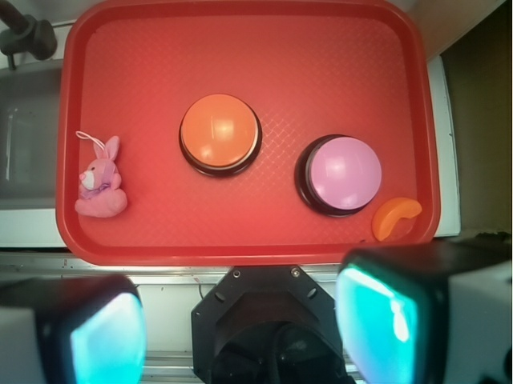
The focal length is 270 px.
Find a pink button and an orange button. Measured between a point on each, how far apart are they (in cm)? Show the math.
Pink button: pixel (344, 174), depth ~ 25.1 cm
Orange button: pixel (220, 134), depth ~ 25.4 cm
Difference across the image ~ 12.4 cm
Depth difference = 25.4 - 25.1 = 0.3 cm
Straight-line distance = sqrt(difference across the image**2 + depth difference**2) = sqrt(12.4**2 + 0.3**2) = 12.4 cm
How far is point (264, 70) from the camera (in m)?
0.293
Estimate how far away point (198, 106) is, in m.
0.257
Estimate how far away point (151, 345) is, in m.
0.271
